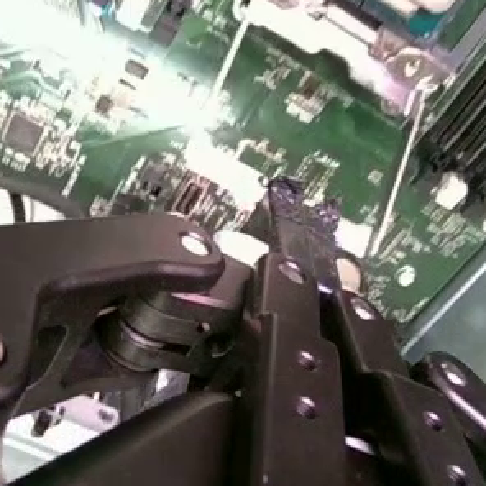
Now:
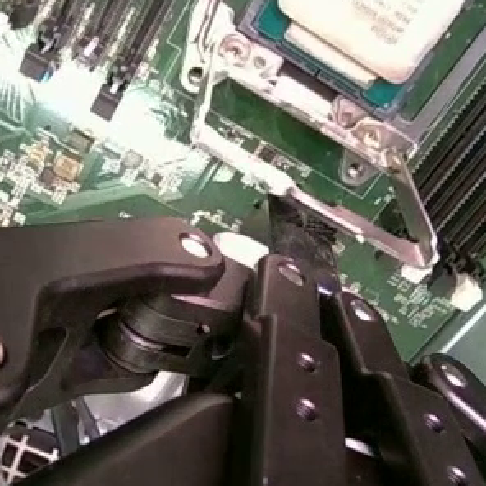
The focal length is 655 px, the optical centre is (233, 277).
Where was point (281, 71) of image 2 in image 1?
[328, 1]
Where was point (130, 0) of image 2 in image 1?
out of view
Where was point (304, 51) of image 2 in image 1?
out of view
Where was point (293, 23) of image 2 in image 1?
out of view
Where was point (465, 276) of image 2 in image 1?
out of view
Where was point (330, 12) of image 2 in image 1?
out of view
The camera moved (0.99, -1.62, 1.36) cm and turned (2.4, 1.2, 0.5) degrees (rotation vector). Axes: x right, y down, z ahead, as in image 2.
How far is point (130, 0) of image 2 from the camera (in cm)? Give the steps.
Same point in image 1: out of view, so can't triangulate
Depth by eye ≈ 17.3 cm
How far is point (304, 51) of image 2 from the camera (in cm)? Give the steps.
Same point in image 1: out of view, so can't triangulate
Depth by eye ≈ 17.7 cm
